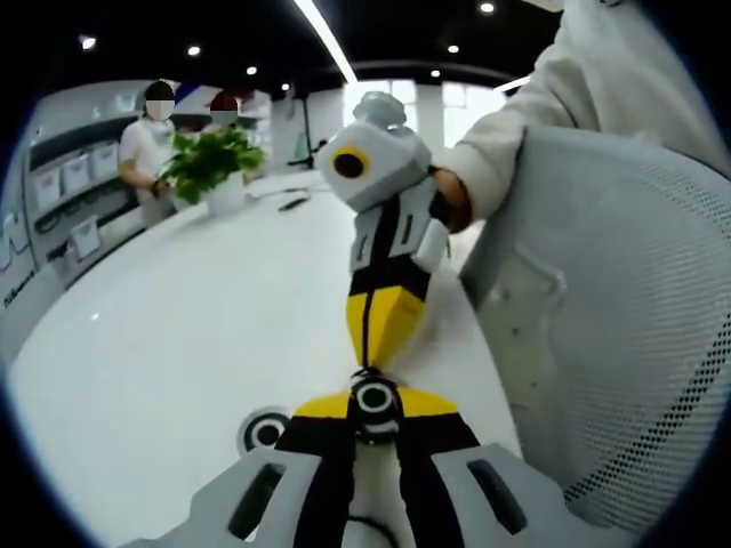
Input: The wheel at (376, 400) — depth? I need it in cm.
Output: I'd say 12.3 centimetres.
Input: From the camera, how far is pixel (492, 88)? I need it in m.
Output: That's 3.435 metres.
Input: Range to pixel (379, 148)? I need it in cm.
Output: I'd say 14.9 centimetres.
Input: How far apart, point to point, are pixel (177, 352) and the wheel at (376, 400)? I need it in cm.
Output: roughly 19.2 centimetres
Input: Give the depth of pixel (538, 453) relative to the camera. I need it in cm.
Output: It's 11.9 centimetres away.
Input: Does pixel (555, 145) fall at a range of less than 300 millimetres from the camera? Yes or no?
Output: yes
